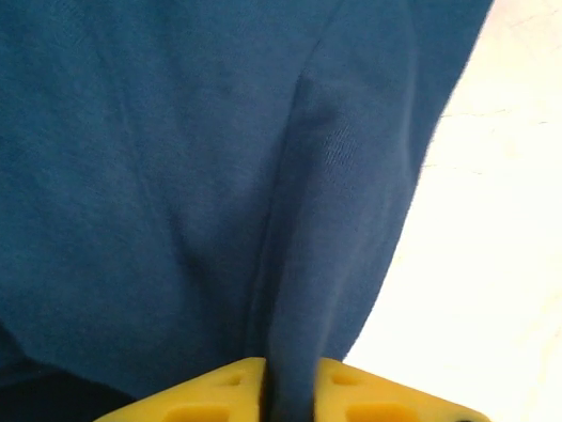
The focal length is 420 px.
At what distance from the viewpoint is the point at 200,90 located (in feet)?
0.46

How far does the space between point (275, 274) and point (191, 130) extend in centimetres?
5.4

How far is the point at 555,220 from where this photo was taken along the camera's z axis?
224 millimetres

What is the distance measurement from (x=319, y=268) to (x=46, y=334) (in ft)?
0.24

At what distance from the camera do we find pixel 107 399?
12.1 cm

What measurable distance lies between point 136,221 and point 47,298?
31 millimetres

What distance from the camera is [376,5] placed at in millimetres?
176

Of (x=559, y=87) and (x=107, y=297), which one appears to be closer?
(x=107, y=297)

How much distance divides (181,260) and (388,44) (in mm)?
120

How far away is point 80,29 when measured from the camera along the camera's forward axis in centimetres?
12.5

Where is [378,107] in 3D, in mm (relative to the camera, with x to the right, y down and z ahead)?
(37, -39, 158)

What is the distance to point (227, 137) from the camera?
142 mm

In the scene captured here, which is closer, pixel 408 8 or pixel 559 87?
pixel 408 8

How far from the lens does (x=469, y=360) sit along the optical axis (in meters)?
0.19

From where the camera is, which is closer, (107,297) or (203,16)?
(107,297)

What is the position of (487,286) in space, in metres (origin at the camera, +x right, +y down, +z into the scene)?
(0.098, 0.036, 0.197)

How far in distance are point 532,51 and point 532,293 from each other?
13.4 cm

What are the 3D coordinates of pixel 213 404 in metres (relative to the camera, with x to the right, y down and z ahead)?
(-0.011, 0.033, 0.070)

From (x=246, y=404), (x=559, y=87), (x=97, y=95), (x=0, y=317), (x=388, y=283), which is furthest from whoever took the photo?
(x=559, y=87)

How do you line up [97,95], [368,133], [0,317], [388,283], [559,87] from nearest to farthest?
1. [0,317]
2. [97,95]
3. [368,133]
4. [388,283]
5. [559,87]

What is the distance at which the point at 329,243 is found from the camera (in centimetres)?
11.0

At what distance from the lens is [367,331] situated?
0.544 feet

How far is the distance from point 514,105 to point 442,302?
4.57 inches
